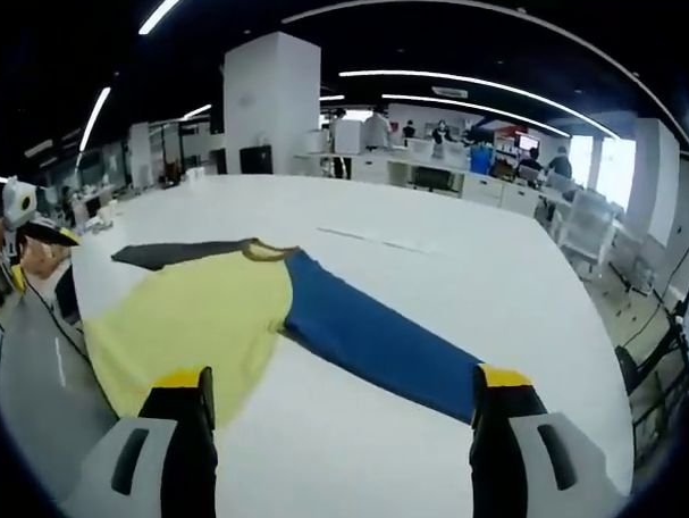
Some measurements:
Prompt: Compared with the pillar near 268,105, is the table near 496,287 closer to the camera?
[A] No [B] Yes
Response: B

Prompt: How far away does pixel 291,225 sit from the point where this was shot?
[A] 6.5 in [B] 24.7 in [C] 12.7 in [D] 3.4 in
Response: B

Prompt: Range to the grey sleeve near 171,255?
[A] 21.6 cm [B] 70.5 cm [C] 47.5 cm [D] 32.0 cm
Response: C

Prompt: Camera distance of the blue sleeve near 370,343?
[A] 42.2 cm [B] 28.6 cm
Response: B

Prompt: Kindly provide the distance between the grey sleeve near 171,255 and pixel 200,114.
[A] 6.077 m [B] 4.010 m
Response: A

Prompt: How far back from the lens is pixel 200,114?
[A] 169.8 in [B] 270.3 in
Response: A

